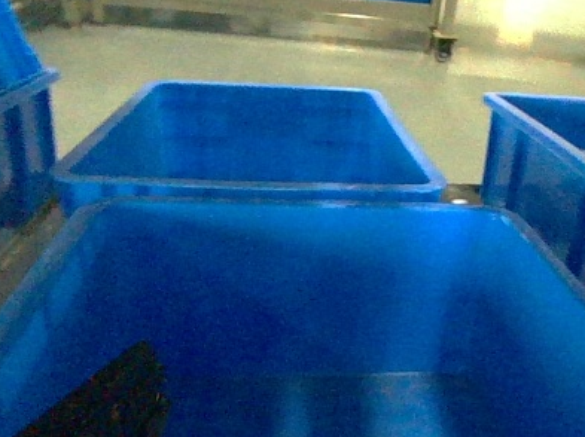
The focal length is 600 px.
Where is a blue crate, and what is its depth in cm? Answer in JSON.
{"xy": [186, 137], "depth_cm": 84.7}
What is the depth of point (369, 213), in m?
0.460
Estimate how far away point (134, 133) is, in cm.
69.8
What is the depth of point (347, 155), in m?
0.875
